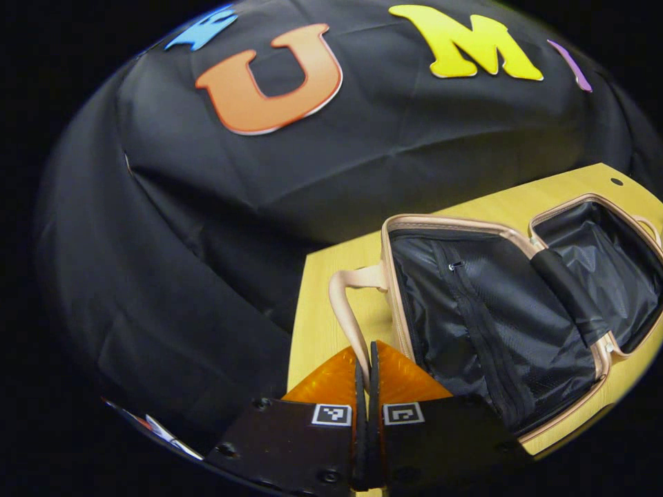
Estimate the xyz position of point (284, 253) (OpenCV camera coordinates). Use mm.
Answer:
(-118, 14, 533)

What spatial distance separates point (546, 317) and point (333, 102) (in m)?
0.486

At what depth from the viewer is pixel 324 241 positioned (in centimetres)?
50.5

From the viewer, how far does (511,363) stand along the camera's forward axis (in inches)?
5.08

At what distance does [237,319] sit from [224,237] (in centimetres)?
23.7

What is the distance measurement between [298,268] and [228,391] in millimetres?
451

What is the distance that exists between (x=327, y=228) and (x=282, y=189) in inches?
5.49

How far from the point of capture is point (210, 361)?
42.2cm

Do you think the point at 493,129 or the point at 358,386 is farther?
the point at 493,129

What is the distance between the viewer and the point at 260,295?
0.593 m

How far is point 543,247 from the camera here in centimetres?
20.1

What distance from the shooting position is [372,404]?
67 millimetres

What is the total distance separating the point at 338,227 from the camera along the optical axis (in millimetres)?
477

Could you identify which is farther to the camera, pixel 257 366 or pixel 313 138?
pixel 257 366

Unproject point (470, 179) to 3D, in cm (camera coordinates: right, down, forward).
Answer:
(29.5, -17.6, 38.3)

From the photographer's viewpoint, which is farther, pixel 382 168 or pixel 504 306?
pixel 382 168

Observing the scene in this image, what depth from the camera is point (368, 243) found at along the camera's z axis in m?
0.462

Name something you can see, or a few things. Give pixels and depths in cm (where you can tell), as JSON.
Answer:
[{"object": "suitcase", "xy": [516, 310], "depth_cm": 16.8}, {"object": "wooden table", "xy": [322, 324], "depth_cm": 34.0}, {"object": "mesh zip pocket", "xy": [481, 304]}]
